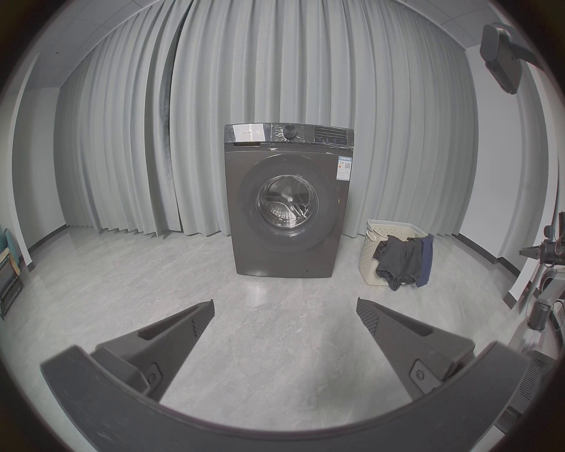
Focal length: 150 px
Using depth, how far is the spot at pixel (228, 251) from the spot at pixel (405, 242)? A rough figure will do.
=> 118 cm.
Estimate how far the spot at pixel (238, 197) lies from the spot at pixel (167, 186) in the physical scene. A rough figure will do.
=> 98 cm.
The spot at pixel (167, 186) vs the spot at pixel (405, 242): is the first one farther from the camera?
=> Yes.
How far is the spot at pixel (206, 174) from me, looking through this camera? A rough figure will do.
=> 118 cm.
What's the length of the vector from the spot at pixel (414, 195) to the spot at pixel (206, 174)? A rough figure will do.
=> 206 cm.
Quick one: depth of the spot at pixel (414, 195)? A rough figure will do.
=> 130 cm.
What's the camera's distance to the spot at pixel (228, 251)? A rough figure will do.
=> 116 cm.
